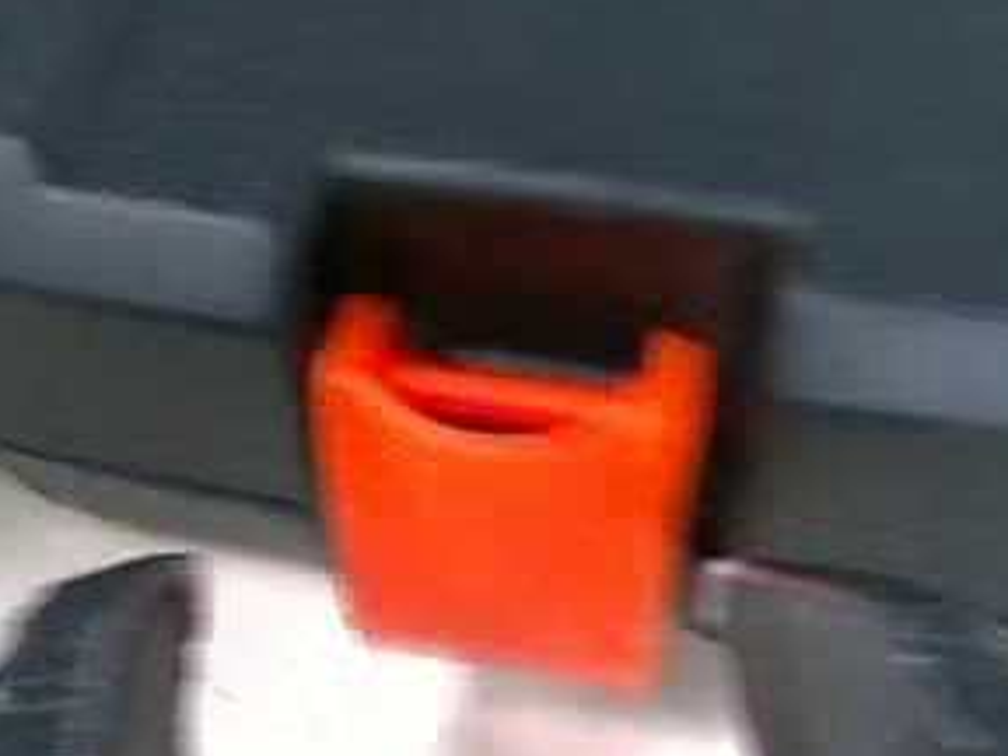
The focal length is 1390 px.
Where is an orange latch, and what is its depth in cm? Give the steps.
Pixel: (509, 512)
Edge pixels: (315, 447), (686, 518)
Span in pixels = √((686 - 315)² + (518 - 447)²) = 378 px
True span ≈ 3.1 cm
Depth = focal length · true span / span in pixels = 1390 · 3.1 / 378 = 11.4 cm
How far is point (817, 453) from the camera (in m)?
0.105
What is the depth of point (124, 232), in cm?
11.1
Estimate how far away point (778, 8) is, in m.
0.110
